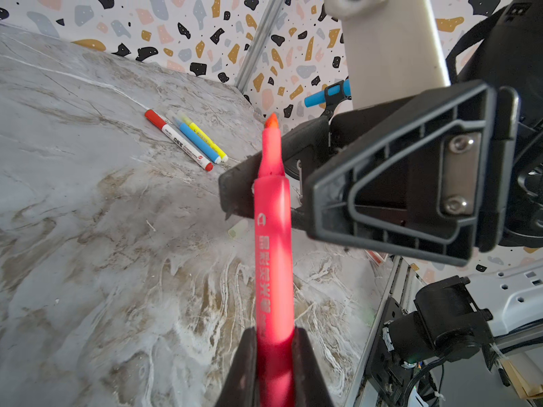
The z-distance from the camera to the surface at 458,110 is 3.2 inches.
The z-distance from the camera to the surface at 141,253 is 10.3 inches.
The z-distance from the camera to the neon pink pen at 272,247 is 3.5 inches.
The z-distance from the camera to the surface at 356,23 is 4.6 inches.
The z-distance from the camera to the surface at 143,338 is 8.4 inches.
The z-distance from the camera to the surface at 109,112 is 14.9 inches.
